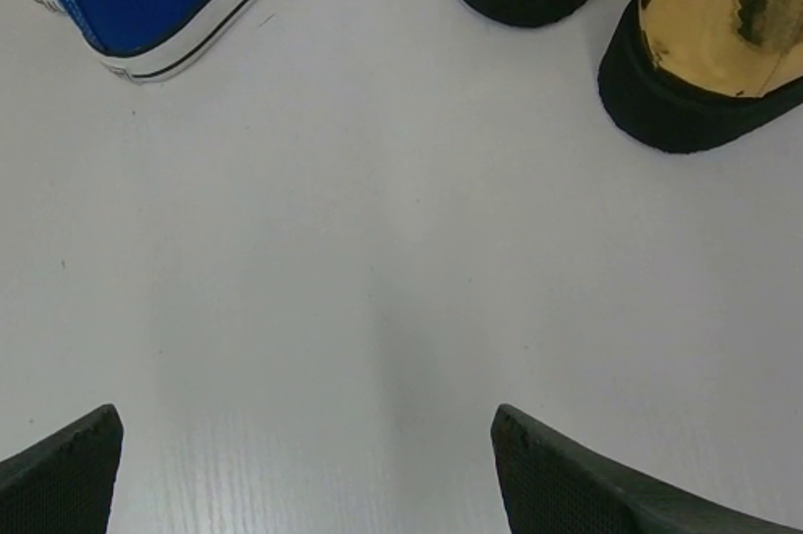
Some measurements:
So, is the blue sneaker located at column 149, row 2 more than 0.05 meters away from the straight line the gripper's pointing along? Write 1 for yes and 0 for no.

1

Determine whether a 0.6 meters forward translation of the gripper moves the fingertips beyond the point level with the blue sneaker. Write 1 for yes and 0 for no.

1

